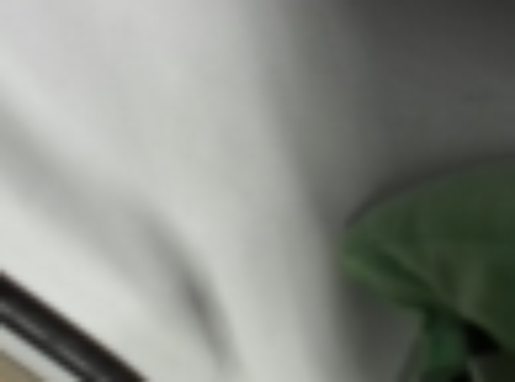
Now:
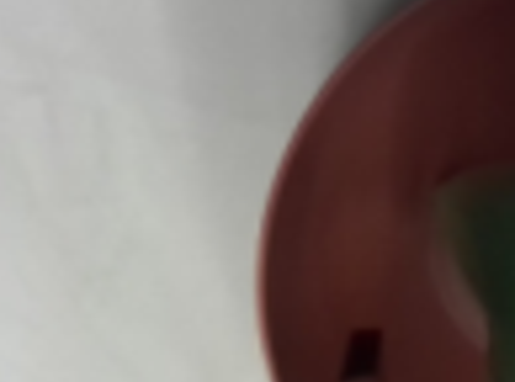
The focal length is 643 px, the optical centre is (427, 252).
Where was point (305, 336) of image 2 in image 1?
out of view
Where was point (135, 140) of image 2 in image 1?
out of view
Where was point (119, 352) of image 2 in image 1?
out of view
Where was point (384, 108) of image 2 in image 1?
out of view
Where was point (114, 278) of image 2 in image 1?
out of view
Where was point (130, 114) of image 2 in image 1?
out of view
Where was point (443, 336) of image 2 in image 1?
out of view
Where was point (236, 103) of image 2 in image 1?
out of view
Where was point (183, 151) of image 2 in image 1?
out of view
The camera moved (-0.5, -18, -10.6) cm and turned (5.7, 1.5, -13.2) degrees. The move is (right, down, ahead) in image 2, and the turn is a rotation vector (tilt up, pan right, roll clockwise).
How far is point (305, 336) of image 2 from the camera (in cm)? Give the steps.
Match in image 1: out of view, so can't triangulate
Depth by eye: about 17.5 cm
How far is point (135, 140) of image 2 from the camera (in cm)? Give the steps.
Match in image 1: out of view, so can't triangulate
Depth by eye: about 21.4 cm
